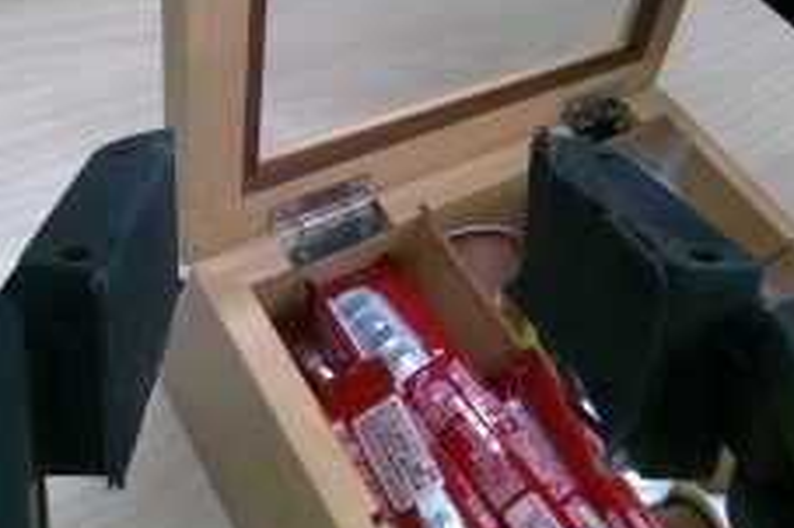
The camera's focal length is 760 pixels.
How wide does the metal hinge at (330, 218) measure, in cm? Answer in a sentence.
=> A grasp on the metal hinge at (330, 218) requires a jaw opening of about 1.8 centimeters.
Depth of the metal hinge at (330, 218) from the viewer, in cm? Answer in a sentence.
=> The camera sees the metal hinge at (330, 218) at a depth of 23.4 centimeters.
